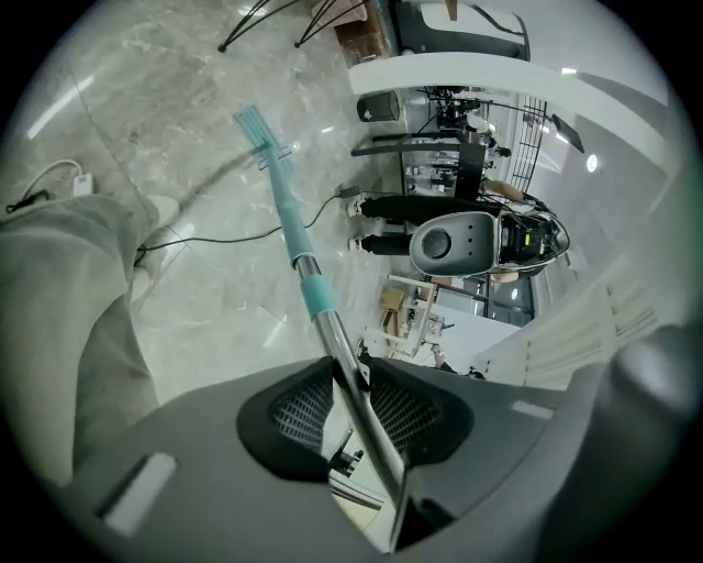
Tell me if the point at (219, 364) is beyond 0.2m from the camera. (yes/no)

yes

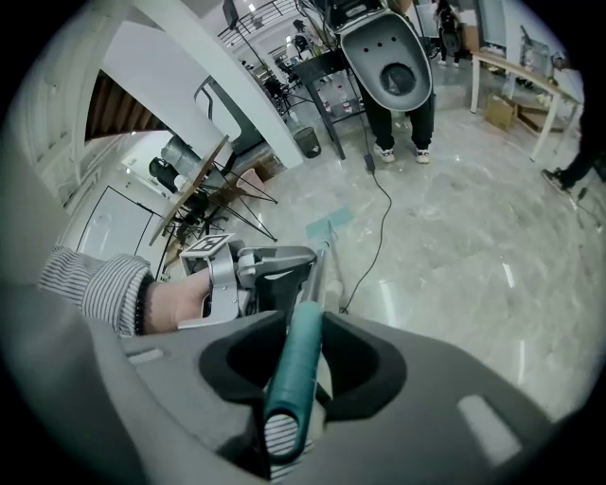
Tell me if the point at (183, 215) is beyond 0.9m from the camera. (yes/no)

yes

